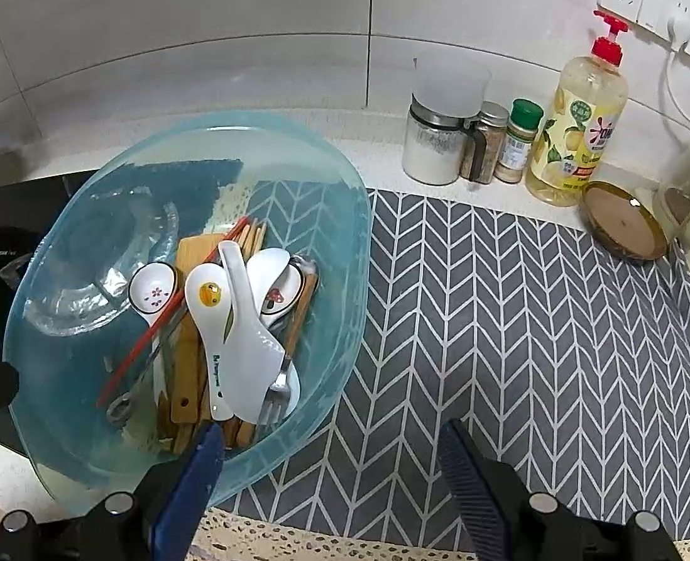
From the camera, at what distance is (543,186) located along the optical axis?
44.4 centimetres

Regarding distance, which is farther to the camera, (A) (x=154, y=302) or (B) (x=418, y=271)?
(B) (x=418, y=271)

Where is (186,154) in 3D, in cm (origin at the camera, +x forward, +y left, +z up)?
(35.0, 15.6, 13.0)

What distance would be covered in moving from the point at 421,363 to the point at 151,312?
0.798ft

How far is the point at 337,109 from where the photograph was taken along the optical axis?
49.8 cm

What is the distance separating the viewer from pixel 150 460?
0.244 m

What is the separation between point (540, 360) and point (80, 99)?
0.732m

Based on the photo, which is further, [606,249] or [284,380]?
[606,249]

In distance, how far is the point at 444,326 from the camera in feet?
1.107

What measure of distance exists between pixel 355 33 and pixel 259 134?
8.05 inches

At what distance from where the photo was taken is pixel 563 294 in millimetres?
367

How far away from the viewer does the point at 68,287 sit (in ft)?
0.870

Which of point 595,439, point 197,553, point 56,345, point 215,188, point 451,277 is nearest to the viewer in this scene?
point 197,553

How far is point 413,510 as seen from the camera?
244 millimetres

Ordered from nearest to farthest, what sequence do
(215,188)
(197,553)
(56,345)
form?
(197,553) < (56,345) < (215,188)

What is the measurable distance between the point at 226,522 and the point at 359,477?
0.348 ft

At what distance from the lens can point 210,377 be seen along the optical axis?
27.6 centimetres

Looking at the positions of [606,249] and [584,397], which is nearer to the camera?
[584,397]

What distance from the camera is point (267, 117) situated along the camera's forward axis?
1.113ft

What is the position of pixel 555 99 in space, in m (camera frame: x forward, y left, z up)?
(0.372, -0.248, 0.222)

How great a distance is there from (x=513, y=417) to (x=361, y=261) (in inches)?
7.34

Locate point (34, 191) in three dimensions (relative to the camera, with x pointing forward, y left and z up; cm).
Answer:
(48.0, 51.3, 16.9)
